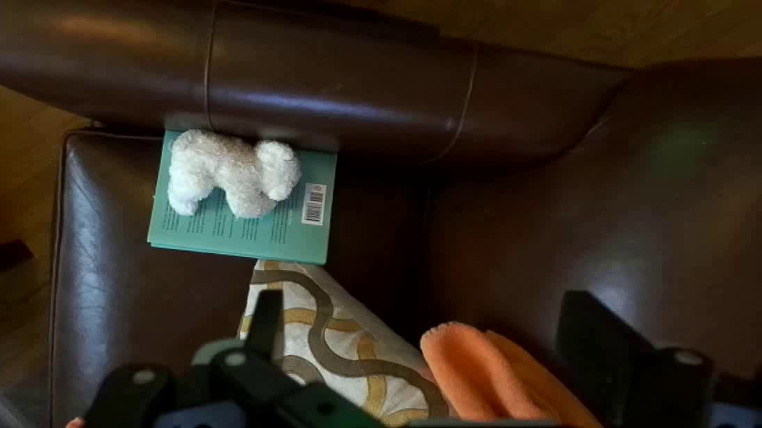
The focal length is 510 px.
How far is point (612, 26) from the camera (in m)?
1.114
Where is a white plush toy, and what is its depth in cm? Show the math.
Location: (257, 174)
Endpoints: (169, 171), (298, 179)
Span in the image = √((298 - 169)² + (179 - 171)²) = 129 px
Real span ≈ 16.5 cm
Distance = focal length · real span / span in the image = 510 · 16.5 / 129 = 65.2 cm
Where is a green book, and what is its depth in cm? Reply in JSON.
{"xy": [281, 236], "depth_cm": 70.0}
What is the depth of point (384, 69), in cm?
54.3
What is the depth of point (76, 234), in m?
0.718
